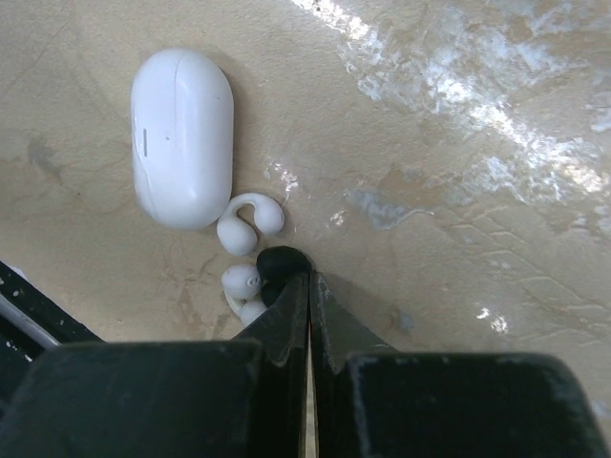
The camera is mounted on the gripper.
Give the depth of the point at (x=393, y=422) relative to the camera. Measure in millimetres. 30 millimeters
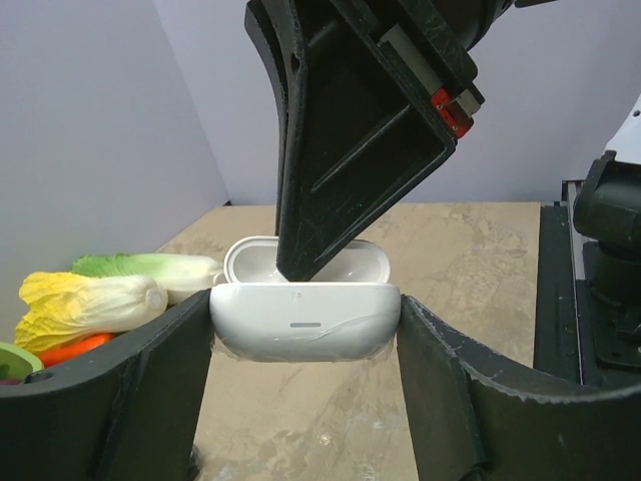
Give the depth of the point at (x=341, y=298) relative to the camera. Measure in millimetres. 130 millimeters
